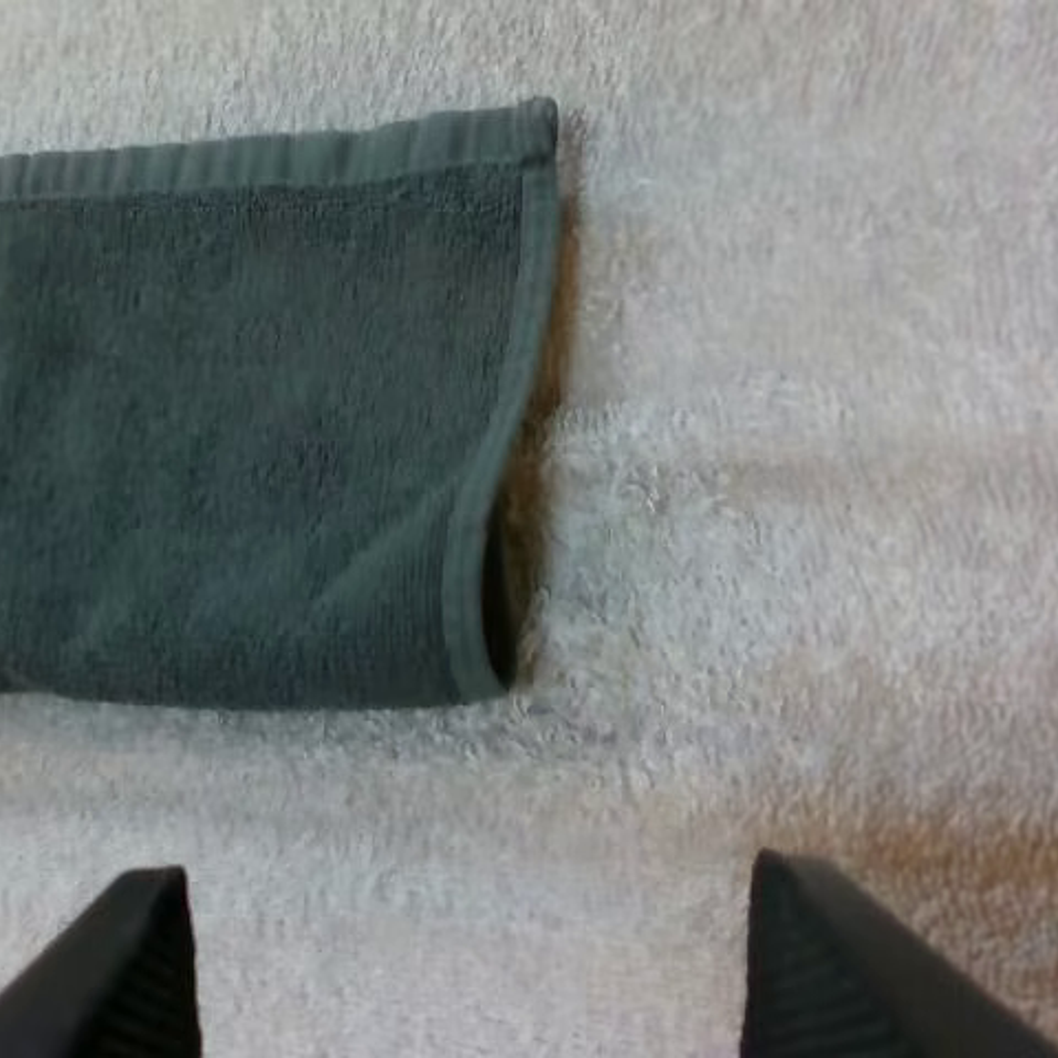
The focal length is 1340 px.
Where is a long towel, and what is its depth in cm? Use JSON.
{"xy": [111, 422], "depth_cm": 32.3}
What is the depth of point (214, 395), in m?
0.313
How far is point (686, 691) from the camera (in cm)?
28.0
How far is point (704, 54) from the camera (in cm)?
29.6
